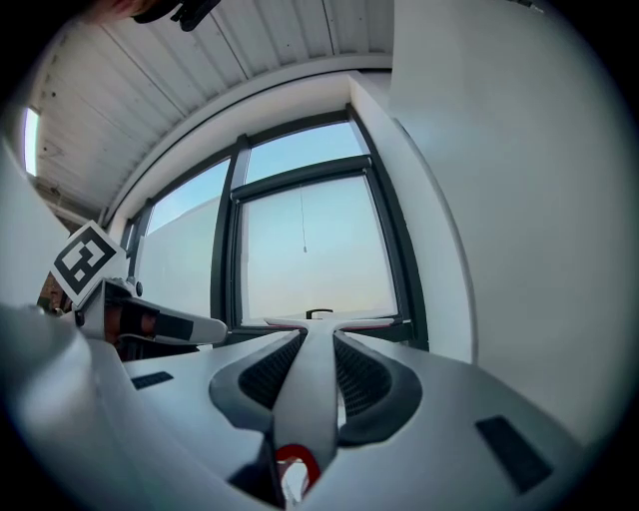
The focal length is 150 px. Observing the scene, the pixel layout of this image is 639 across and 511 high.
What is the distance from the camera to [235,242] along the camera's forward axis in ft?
2.610

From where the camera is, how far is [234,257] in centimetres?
77.4

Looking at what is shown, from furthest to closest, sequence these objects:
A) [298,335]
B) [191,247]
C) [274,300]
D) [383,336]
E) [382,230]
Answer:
[191,247] → [274,300] → [382,230] → [383,336] → [298,335]

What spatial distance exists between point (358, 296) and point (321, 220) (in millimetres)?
434

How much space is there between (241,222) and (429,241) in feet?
3.132

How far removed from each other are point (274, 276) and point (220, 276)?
0.932 ft

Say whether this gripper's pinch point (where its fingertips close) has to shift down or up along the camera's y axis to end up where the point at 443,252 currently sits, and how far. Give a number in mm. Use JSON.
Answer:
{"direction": "up", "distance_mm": 75}

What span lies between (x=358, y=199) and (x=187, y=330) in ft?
2.781

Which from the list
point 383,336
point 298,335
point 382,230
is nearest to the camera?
point 298,335

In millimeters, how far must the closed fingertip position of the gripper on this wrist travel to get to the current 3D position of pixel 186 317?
115

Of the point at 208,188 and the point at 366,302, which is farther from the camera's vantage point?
the point at 208,188

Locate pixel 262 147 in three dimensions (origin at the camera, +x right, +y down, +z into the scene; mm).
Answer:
(-475, -971, 1081)

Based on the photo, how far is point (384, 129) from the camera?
520 mm

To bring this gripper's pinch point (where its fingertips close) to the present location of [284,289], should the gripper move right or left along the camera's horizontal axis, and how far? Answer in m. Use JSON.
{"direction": "left", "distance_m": 0.161}

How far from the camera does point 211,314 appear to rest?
25.94 inches

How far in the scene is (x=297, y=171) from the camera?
0.770 meters

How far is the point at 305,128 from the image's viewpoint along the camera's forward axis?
1.017 metres

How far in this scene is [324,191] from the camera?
0.825 m

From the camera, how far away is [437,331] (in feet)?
1.344

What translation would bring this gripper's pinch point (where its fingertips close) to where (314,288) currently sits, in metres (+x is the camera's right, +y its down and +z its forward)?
(-0.009, 0.088, 0.610)

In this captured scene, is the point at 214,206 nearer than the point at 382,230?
No

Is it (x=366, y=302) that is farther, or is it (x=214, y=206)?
(x=214, y=206)

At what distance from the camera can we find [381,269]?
2.199 feet

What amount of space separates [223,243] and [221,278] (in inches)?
7.84

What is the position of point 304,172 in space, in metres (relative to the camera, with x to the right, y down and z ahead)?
(-0.072, -0.478, 0.754)

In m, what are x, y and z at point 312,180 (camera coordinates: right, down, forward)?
(-0.029, -0.435, 0.768)

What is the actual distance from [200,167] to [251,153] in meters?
0.616
